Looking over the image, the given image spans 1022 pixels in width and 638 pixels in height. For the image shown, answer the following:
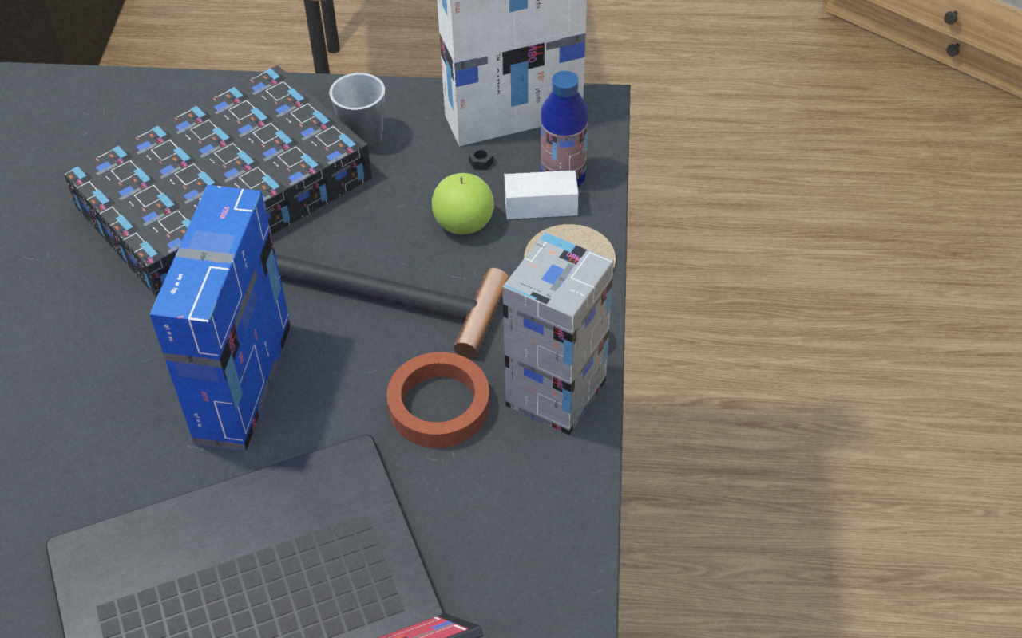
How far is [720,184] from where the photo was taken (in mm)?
2767

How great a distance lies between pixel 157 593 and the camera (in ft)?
4.15

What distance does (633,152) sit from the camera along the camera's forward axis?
2830 mm

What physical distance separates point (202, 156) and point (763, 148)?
1.55 metres

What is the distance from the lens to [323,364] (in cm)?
144.9

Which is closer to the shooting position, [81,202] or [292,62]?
[81,202]

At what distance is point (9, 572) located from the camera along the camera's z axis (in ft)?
4.25

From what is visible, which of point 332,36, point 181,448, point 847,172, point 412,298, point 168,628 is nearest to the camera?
point 168,628

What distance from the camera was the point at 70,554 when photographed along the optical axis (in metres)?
1.29

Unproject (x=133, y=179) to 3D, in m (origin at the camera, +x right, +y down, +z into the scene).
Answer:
(-0.431, -0.159, 1.552)

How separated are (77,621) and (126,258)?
0.45m

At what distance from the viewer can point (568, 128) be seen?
5.035ft

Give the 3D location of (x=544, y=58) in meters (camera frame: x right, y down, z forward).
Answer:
(0.040, -0.307, 1.601)

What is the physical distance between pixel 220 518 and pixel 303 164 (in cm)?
45.0

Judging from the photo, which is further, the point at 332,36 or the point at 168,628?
the point at 332,36

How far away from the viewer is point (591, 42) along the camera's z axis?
306.1 cm

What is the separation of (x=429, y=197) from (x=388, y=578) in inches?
20.20
